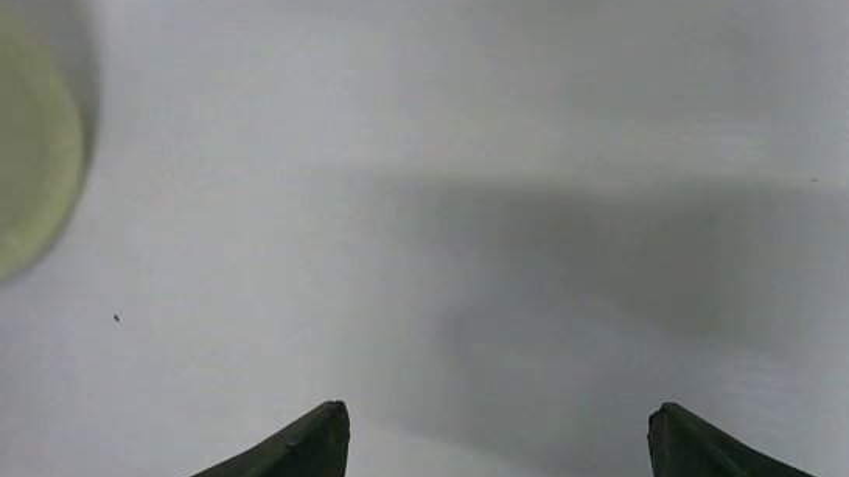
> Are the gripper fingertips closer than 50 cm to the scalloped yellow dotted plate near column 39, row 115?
yes
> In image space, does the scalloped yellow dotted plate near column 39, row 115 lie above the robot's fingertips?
yes
